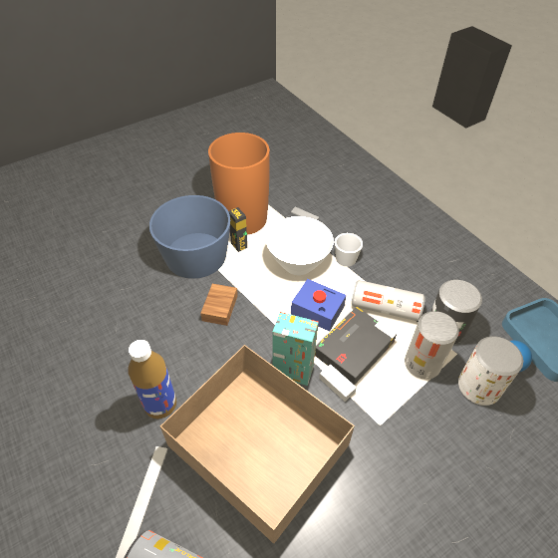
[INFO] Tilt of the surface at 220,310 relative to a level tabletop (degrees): 1
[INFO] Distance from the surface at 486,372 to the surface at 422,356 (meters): 0.102
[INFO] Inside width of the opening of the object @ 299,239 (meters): 0.133
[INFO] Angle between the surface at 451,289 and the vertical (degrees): 90
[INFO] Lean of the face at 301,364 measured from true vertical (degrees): 0
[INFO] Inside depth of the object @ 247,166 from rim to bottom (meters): 0.187
